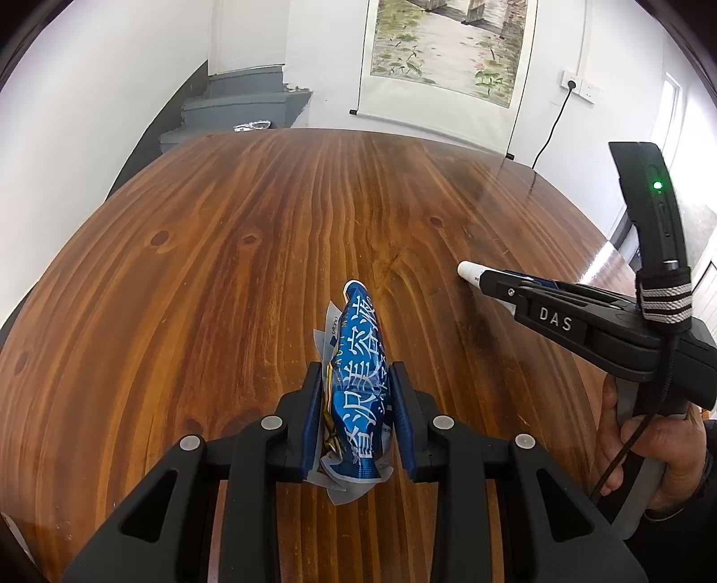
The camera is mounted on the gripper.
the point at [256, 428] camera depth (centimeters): 7.4
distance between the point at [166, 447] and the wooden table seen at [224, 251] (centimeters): 17.5
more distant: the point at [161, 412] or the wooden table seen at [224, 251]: wooden table seen at [224, 251]
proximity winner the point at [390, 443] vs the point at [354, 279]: point at [390, 443]
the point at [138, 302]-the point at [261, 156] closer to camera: point at [138, 302]
